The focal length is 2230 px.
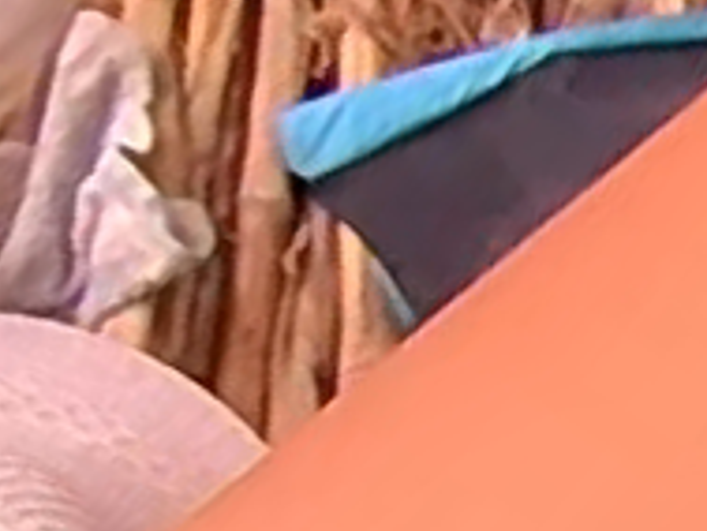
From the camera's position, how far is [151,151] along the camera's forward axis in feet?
3.289

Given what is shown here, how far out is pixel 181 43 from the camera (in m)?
1.068

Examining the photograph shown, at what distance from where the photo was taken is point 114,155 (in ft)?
3.187

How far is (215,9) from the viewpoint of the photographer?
109.2 cm
